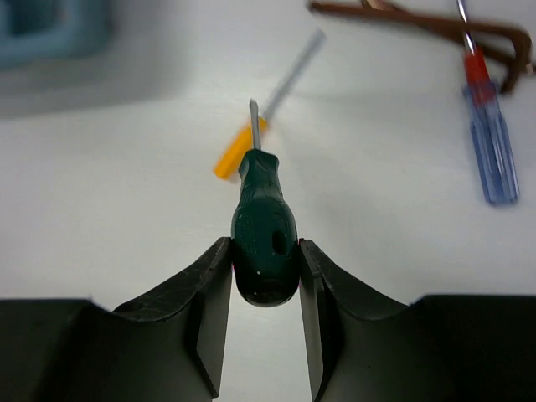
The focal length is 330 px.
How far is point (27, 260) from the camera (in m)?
0.440
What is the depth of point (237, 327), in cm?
35.0
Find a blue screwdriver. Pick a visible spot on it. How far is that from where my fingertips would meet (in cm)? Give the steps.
Where the fingertips would meet: at (265, 245), depth ≈ 14.9 cm
Blue screwdriver: at (488, 125), depth ≈ 26.2 cm
Ahead = object depth - fingertip depth = 26.2 - 14.9 = 11.3 cm
Right of the fingertips ≈ 17.9 cm
Down from the fingertips ≈ -8.0 cm
Total distance = √(ahead² + right² + down²) = √(11.3² + 17.9² + (-8.0)²) = 22.6 cm
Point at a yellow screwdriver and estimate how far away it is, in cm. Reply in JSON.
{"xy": [228, 165], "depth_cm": 32.5}
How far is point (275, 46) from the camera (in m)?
0.325
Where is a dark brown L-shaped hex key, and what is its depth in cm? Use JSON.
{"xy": [449, 27], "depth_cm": 27.8}
